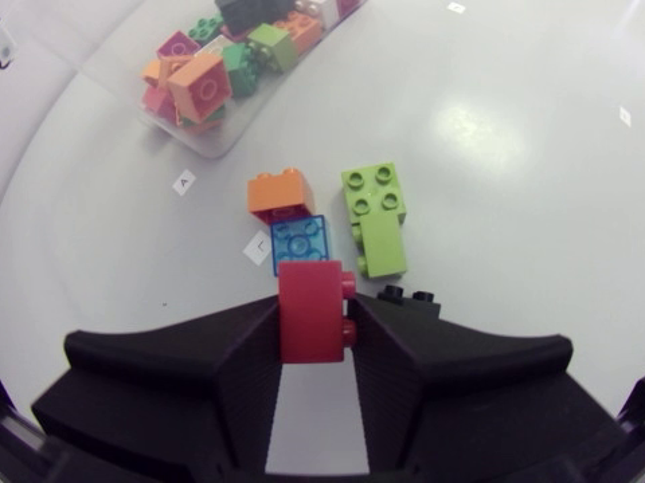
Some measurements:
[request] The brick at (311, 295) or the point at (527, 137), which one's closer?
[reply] The brick at (311, 295).
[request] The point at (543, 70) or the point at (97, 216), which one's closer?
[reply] The point at (543, 70).
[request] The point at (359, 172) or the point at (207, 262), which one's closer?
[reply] The point at (359, 172).
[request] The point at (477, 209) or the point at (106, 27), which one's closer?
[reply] The point at (106, 27).
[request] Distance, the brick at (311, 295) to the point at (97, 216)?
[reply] 25 centimetres.
